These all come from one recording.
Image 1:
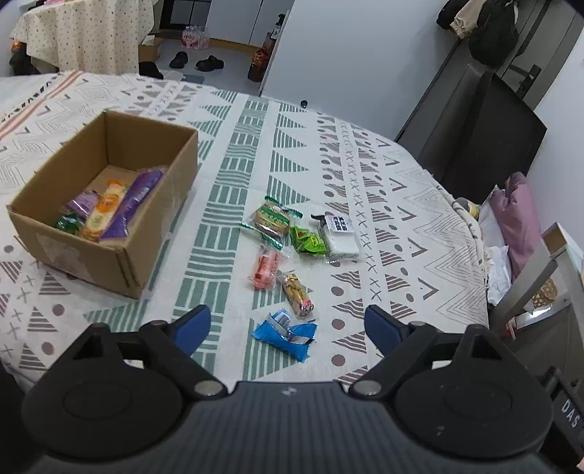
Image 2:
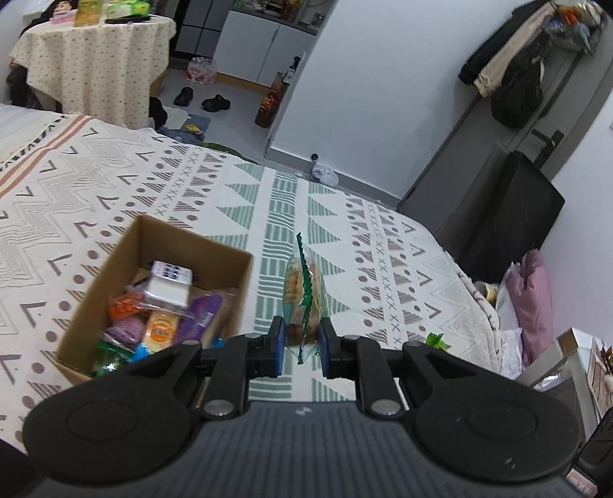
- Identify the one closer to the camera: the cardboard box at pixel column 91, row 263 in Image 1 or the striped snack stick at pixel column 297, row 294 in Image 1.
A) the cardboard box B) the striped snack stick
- A
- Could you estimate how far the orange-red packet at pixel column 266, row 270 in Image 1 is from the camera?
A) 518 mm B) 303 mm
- B
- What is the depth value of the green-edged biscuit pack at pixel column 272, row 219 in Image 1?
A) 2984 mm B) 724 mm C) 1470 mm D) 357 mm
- D
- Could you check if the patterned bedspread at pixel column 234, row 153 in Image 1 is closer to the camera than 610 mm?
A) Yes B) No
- A
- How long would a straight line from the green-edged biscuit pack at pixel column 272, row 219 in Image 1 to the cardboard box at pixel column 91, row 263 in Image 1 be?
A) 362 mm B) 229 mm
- B
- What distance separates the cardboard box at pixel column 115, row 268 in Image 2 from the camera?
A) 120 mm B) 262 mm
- B
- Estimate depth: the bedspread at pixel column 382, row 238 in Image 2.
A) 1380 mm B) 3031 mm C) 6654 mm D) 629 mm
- D
